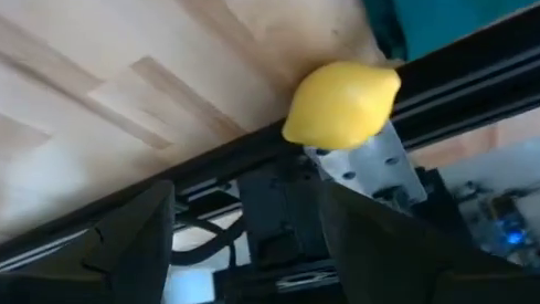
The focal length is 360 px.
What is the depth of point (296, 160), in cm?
22.3
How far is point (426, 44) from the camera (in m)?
0.16
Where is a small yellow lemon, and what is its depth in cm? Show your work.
Location: (346, 93)
Edge pixels: (294, 95), (389, 115)
Span in pixels = sqrt((389 - 294)^2 + (115 - 95)^2) = 97 px
True span ≈ 4.7 cm
Depth = focal length * true span / span in pixels = 360 * 4.7 / 97 = 17.4 cm
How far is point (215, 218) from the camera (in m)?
0.30
